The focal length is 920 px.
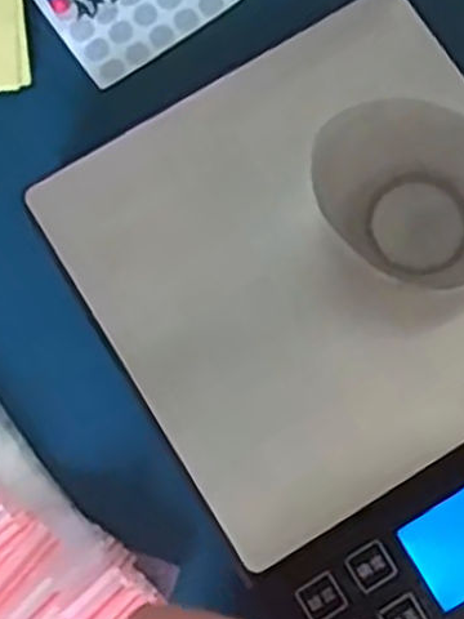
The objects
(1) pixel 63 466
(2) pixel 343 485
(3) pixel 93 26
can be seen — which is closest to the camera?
(2) pixel 343 485

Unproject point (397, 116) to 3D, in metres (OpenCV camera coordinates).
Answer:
(0.055, -0.063, 0.304)

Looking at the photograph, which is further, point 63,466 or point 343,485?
point 63,466

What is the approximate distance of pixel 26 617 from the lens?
1.005ft

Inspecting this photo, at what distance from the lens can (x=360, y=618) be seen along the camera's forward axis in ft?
1.001

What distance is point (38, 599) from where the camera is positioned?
1.012 feet

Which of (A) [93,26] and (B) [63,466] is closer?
(B) [63,466]

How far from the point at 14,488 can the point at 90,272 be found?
8.1 centimetres

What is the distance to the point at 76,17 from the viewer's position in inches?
15.29

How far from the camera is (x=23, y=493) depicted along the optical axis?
33.0cm

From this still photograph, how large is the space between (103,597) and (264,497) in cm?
6.3

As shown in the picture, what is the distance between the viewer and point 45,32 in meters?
0.388

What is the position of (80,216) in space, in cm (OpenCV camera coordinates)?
(-5.3, -3.2, 33.2)

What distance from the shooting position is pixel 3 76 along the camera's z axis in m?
0.377

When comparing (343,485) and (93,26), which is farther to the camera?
(93,26)

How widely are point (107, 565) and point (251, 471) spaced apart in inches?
2.36

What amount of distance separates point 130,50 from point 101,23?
0.017 meters

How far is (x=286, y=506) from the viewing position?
0.302 metres

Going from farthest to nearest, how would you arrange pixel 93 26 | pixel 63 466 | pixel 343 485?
pixel 93 26 > pixel 63 466 > pixel 343 485

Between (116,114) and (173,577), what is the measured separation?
0.181m

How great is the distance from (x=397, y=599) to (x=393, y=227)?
0.128 meters

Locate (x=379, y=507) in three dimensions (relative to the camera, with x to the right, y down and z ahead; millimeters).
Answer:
(51, 68, 309)

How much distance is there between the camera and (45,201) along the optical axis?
13.15 inches
